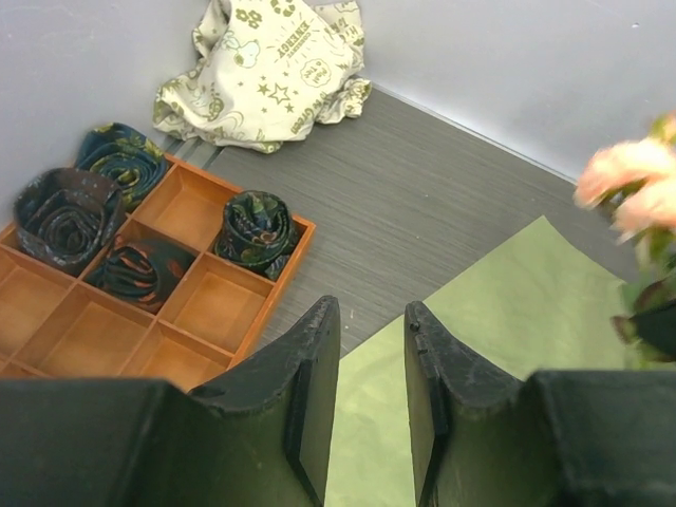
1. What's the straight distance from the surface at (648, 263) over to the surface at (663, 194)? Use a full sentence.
distance from the surface at (648, 263) to the surface at (663, 194) is roughly 54 mm
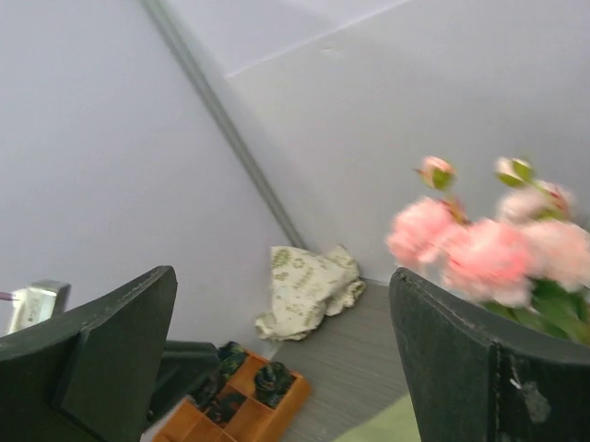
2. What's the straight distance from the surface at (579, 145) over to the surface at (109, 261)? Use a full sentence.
distance from the surface at (579, 145) to the surface at (109, 261) is roughly 818 mm
